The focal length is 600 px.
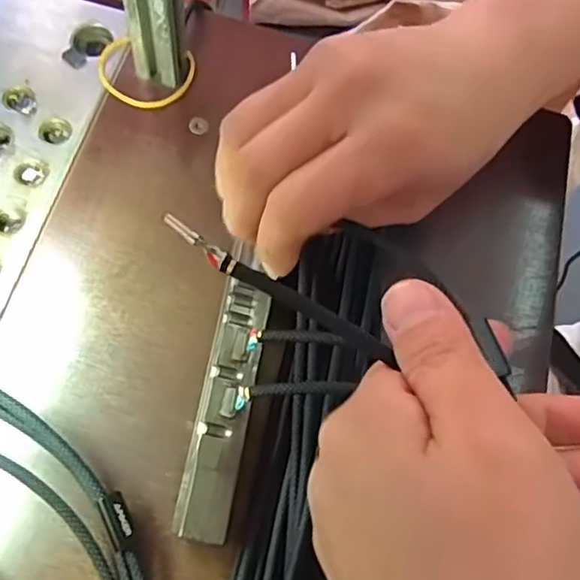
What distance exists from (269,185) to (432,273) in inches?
8.45

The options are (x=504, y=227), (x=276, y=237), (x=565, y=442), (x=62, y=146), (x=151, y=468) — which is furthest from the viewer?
(x=504, y=227)

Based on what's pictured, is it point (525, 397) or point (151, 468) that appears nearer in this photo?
point (525, 397)

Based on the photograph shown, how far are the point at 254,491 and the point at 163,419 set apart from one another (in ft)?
0.151

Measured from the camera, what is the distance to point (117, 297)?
253mm

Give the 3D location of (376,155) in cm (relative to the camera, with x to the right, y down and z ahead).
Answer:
(2.7, -4.2, 19.0)

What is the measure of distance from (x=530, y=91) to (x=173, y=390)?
0.183m

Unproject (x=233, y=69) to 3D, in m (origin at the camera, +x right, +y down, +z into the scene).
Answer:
(-0.028, -0.110, 0.302)

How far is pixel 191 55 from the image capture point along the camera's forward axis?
0.979 feet

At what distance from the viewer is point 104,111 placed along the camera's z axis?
0.285 meters

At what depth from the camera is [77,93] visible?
0.287 metres

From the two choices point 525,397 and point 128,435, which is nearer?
point 525,397

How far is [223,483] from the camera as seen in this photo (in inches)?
8.51

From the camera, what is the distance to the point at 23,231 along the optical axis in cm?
26.2

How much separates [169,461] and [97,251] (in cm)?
9.5

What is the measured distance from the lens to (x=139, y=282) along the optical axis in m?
0.256

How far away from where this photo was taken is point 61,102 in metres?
0.284

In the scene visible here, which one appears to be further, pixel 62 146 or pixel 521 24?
pixel 62 146

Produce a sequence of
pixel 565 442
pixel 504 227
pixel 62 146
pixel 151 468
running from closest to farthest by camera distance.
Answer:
pixel 565 442 → pixel 151 468 → pixel 62 146 → pixel 504 227

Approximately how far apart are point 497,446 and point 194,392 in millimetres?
145

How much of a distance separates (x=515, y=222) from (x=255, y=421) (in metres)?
0.221

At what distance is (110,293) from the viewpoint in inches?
9.96

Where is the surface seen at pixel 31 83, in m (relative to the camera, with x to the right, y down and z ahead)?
(-0.123, -0.098, 0.286)
